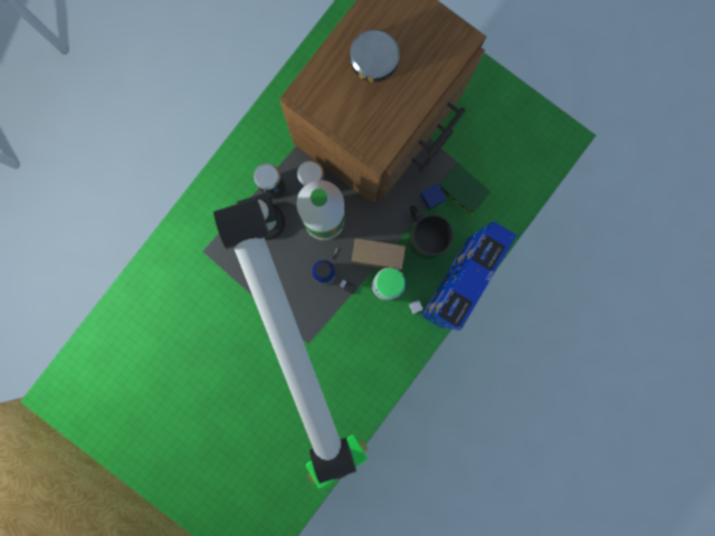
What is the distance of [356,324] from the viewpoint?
1.57 m

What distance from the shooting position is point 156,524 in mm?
1473

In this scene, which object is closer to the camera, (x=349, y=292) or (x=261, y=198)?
(x=261, y=198)

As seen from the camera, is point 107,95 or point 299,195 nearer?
point 299,195

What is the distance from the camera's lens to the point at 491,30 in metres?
2.25

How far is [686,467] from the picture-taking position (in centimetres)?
216.6

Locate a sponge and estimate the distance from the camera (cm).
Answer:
[464, 189], 156.9 cm

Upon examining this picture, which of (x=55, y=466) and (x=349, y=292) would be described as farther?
(x=349, y=292)

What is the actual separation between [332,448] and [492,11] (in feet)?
5.24

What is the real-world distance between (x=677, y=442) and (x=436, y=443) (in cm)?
72.1

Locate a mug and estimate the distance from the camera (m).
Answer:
(429, 235), 1.585 m

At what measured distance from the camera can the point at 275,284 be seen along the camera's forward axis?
3.494 feet

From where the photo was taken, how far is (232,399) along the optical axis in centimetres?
156.0

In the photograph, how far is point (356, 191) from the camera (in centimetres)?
158.9

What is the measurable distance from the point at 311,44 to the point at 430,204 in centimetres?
44.9

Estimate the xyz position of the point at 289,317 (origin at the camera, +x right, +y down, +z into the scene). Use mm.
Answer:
(-101, 74, 1090)

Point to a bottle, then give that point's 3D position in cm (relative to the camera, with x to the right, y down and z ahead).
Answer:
(322, 209), at (-6.3, -10.5, 130.7)

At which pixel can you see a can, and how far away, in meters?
(310, 172), 1.459 meters

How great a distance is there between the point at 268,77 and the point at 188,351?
1.01 meters

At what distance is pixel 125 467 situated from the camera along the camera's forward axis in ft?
5.08

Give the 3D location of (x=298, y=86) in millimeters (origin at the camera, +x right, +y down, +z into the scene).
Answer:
(-103, -320, 1280)
